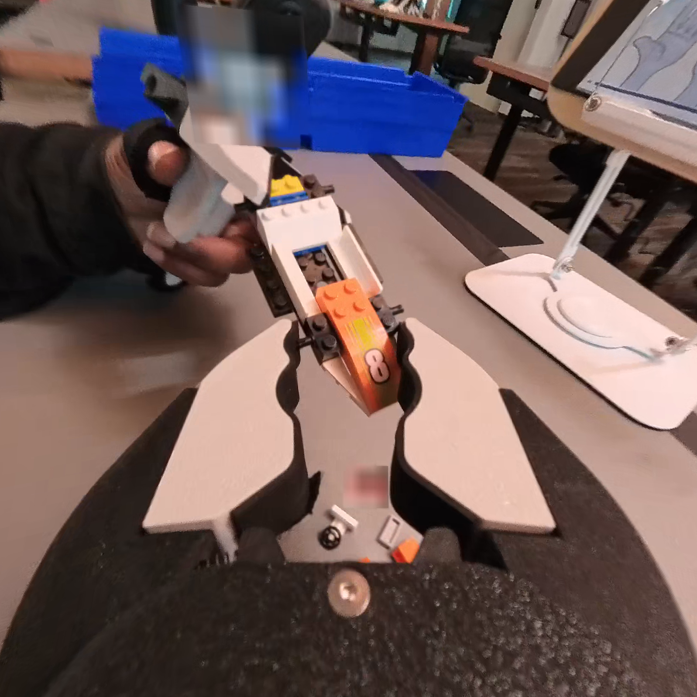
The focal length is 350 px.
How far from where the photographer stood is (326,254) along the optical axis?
15.2cm

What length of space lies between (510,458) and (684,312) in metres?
2.470

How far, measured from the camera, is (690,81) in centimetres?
24.9

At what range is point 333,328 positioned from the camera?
13.3cm

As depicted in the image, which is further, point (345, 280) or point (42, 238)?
point (42, 238)

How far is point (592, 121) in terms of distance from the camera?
0.298 metres

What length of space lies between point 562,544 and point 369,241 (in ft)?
1.301

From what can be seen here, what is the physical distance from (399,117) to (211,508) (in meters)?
0.695

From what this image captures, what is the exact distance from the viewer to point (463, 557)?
0.067 meters

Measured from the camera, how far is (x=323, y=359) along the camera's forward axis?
133mm

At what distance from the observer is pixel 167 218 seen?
170 millimetres

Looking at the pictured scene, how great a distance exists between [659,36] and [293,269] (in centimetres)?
35.9

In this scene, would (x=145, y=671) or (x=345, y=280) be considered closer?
(x=145, y=671)

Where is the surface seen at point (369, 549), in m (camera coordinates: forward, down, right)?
(0.191, 0.109, 0.011)

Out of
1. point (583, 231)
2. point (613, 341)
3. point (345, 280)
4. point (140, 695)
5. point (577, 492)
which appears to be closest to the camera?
point (140, 695)

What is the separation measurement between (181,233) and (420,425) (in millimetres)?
147

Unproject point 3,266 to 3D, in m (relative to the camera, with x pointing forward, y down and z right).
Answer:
(0.239, -0.056, -0.234)

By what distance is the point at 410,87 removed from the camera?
75.3cm

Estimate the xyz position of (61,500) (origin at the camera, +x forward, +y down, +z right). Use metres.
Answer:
(0.184, 0.079, -0.150)

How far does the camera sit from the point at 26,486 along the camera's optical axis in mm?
186

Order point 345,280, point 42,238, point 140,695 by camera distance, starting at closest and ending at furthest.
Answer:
point 140,695, point 345,280, point 42,238

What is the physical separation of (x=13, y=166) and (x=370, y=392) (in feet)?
0.891

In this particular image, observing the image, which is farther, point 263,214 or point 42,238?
point 42,238
